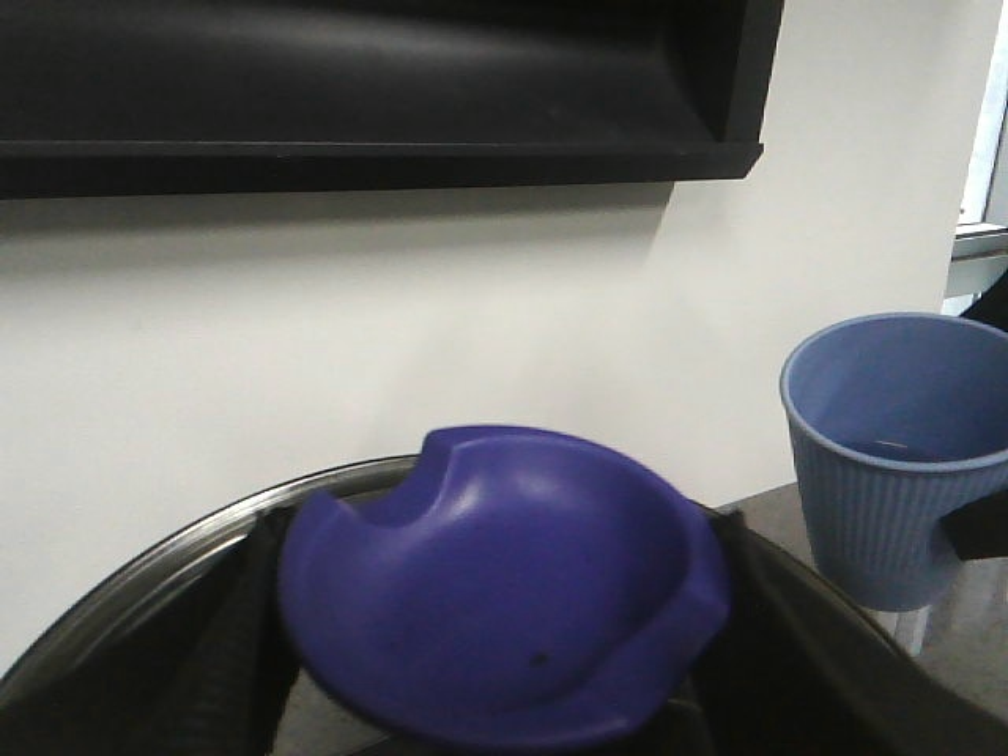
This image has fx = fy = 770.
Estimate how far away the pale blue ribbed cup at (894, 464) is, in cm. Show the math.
Actual size ≈ 12.0 cm
Edges: (894, 314), (894, 610)
Apparent size = 610 − 314 = 296 px
Distance = focal length × actual size / apparent size = 770 × 12.0 / 296 = 31.2 cm
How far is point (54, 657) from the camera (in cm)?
15.2
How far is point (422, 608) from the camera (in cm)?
10.3
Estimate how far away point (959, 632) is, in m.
0.540
